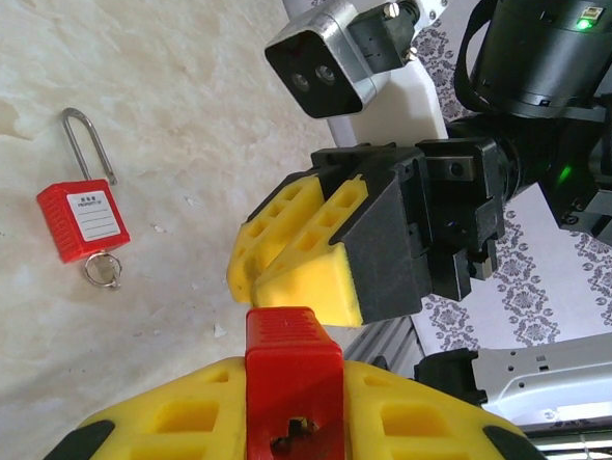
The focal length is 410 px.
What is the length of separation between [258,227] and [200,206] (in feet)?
0.667

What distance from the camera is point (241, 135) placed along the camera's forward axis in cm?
47.5

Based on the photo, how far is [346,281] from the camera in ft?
0.474

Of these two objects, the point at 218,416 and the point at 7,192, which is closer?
the point at 218,416

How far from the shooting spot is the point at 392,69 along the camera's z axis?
0.535 ft

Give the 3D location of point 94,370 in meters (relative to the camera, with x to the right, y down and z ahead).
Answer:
(-0.126, 0.084, 0.238)

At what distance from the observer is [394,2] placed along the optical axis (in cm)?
15.7

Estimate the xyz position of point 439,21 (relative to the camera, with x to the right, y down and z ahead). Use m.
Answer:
(0.233, -0.364, 0.713)

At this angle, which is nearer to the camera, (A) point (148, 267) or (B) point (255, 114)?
(A) point (148, 267)

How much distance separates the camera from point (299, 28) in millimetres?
160

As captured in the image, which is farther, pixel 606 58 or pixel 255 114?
pixel 255 114

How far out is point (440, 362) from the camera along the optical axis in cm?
45.8

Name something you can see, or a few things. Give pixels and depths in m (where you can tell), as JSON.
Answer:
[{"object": "padlock", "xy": [293, 383], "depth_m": 0.080}, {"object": "metal ring", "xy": [104, 269]}]

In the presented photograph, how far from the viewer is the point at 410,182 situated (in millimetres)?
169

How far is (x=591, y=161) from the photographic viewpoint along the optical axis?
8.18 inches

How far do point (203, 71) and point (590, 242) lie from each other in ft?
2.111

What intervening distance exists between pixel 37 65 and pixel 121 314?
178 millimetres

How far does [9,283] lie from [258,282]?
0.512 feet
